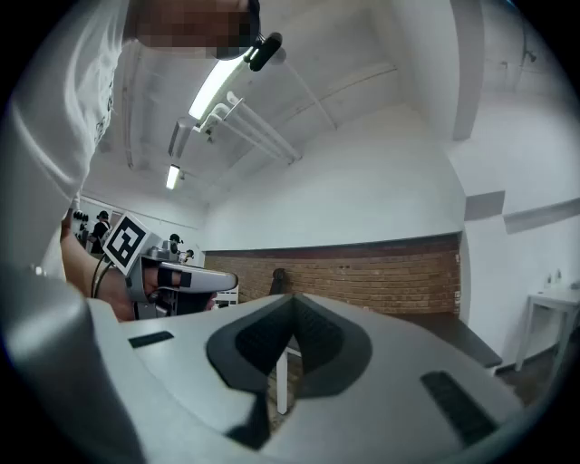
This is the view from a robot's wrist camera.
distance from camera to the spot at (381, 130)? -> 1.25 meters
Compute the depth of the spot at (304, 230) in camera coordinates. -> 1.63 meters
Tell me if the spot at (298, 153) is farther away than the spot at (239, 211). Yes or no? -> no
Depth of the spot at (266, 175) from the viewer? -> 2.48 meters
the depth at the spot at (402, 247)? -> 1.05 meters
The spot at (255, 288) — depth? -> 2.15 meters
